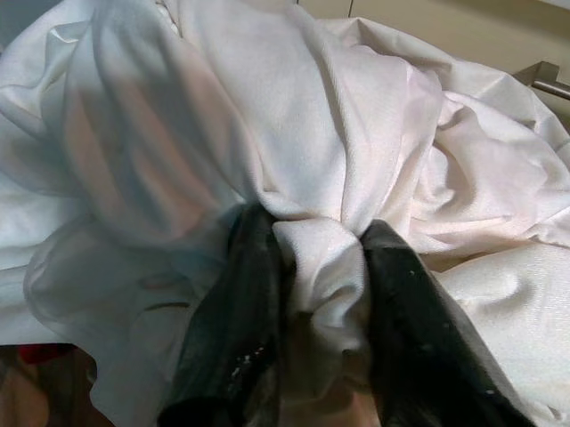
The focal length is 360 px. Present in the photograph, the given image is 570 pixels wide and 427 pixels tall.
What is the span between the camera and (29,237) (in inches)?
5.29

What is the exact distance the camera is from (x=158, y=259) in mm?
105

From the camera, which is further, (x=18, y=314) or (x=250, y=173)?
(x=18, y=314)

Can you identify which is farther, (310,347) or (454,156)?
(454,156)

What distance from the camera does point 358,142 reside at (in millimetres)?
85

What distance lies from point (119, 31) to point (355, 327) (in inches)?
3.84

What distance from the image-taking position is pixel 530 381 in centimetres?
9.1

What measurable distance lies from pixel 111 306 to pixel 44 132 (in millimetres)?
63

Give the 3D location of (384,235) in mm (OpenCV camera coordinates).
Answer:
(23, 6, 80)

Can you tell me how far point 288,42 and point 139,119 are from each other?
0.04 m

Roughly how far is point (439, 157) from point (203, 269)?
79 millimetres

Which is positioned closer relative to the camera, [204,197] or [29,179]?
[204,197]

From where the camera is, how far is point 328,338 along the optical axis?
0.07 metres

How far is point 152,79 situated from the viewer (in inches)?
3.71

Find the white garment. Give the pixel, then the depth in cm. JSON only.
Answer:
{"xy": [294, 133], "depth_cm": 8.6}

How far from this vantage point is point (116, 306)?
11.8 cm

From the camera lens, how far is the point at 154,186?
94 millimetres

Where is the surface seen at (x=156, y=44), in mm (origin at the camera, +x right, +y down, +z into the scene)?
(-32, -43, 93)
